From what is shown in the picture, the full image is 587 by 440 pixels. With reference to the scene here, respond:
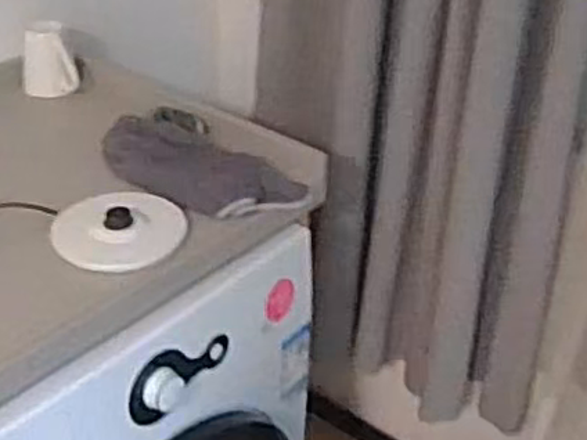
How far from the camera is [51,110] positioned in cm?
130.4

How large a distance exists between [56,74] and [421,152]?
0.549m

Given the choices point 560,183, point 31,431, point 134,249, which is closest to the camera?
point 31,431

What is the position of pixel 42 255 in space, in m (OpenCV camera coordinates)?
(-0.281, 0.039, 0.993)

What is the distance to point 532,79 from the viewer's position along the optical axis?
45.48 inches

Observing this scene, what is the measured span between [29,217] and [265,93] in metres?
0.539

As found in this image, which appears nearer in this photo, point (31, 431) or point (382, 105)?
point (31, 431)

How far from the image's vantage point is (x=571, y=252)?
1240 mm

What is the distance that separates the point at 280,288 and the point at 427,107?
0.353m

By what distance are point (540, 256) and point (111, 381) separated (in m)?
0.656

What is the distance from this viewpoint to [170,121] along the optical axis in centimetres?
116.9

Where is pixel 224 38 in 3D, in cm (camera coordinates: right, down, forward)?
(-12.4, -32.9, 157.6)

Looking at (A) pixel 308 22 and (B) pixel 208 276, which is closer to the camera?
(B) pixel 208 276

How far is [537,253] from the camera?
127.3cm

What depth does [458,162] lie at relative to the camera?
1249 mm

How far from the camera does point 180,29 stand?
5.000ft

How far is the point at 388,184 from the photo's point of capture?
1.364 meters

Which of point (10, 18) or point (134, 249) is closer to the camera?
point (134, 249)

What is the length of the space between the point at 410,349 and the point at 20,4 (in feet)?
2.683

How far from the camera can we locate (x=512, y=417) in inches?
55.55

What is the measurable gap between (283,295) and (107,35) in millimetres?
595

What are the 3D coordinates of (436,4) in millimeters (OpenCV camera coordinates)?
(198, -297, 1194)

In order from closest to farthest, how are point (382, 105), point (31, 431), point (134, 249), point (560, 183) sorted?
1. point (31, 431)
2. point (134, 249)
3. point (560, 183)
4. point (382, 105)
